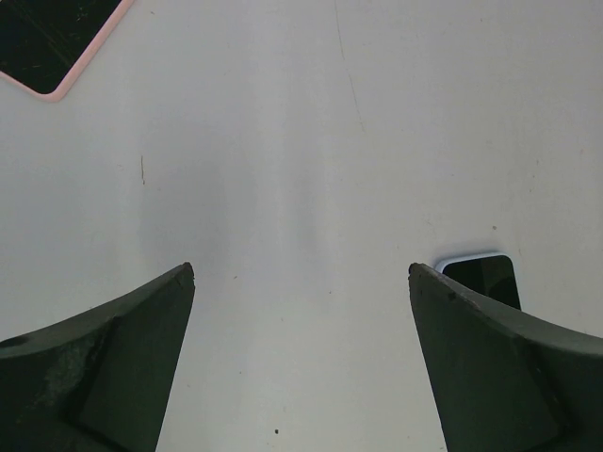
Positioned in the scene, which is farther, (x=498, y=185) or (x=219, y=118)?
(x=498, y=185)

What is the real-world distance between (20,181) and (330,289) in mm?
286

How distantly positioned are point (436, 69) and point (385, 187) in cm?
13.7

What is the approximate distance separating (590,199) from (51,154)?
529mm

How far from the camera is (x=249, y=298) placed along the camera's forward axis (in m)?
0.331

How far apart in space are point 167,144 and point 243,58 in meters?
0.108

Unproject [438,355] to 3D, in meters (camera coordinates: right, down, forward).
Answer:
(0.043, 0.041, 0.117)

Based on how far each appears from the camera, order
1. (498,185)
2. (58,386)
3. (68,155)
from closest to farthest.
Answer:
1. (58,386)
2. (68,155)
3. (498,185)

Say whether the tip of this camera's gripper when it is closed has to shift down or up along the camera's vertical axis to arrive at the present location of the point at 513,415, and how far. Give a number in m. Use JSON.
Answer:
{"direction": "down", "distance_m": 0.021}

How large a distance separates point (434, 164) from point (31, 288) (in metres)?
0.382

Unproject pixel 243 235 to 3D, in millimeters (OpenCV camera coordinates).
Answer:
(-55, 6, 333)

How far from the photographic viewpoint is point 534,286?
37.0cm

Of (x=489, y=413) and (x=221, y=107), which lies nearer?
(x=489, y=413)

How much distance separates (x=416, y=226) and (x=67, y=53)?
0.356m

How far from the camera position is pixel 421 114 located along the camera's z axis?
36.6 centimetres

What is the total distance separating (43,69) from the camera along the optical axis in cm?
32.0

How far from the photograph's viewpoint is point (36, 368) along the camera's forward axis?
2.47 inches

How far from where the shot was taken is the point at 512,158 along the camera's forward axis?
1.236 ft

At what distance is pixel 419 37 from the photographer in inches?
14.67

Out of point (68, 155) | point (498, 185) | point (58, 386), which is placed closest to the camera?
point (58, 386)

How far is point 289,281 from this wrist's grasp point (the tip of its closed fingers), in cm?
19.0

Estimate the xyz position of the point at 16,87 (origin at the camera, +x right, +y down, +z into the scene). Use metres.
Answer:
(-0.251, -0.124, 0.318)

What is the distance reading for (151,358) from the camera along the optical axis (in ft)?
0.356

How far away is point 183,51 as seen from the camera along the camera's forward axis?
0.338 m

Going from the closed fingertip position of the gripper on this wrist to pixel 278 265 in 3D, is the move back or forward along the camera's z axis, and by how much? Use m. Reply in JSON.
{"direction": "forward", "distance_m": 0.187}

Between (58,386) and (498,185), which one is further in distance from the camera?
(498,185)

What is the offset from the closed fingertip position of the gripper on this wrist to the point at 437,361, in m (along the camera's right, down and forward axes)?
(0.045, 0.025, -0.031)
